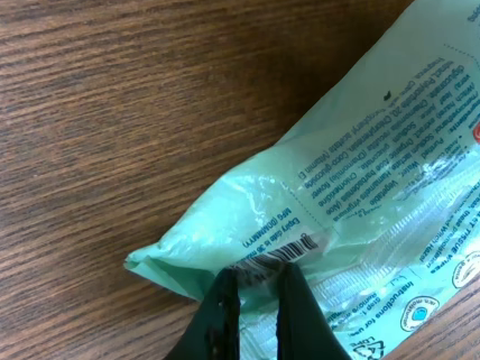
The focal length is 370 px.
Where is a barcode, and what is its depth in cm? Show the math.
Position in the image: (264, 264)
Opposite edges: (249, 272), (315, 243)
Span in pixels = sqrt((315 - 249)^2 + (272 - 243)^2) = 72 px
Real span ≈ 1.7 cm
Depth = focal length * real span / span in pixels = 370 * 1.7 / 72 = 8.7 cm
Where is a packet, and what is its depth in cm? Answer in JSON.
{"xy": [386, 197], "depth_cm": 8.4}
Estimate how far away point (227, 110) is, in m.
0.094
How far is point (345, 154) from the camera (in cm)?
7.9
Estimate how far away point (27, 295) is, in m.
0.084
